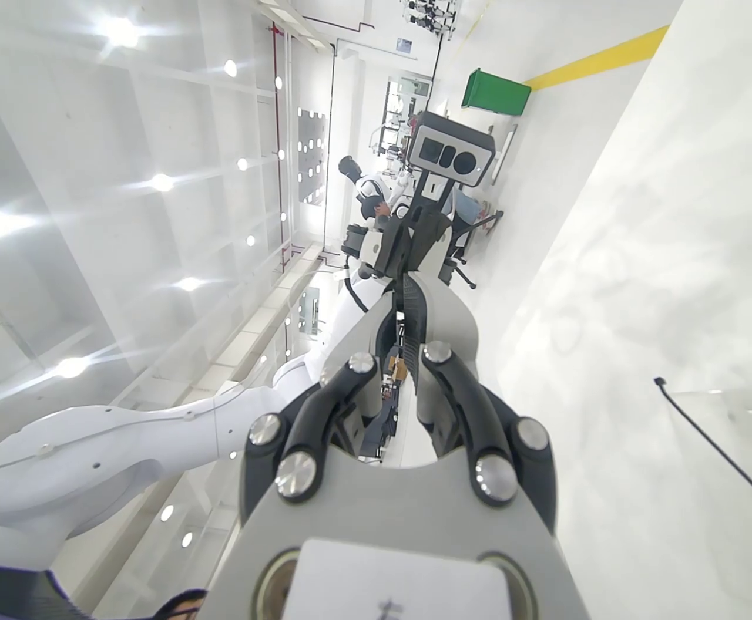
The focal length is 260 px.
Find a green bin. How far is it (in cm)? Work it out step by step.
Location: (496, 94)
Opposite edges: (466, 86), (525, 103)
Apparent size = sqrt((525 - 466)**2 + (103 - 86)**2) = 61 px
Actual size ~ 49.5 cm
Depth = focal length * actual size / apparent size = 260 * 49.5 / 61 = 211.0 cm
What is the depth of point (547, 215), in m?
1.552
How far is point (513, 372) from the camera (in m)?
0.386
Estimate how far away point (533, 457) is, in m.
0.062
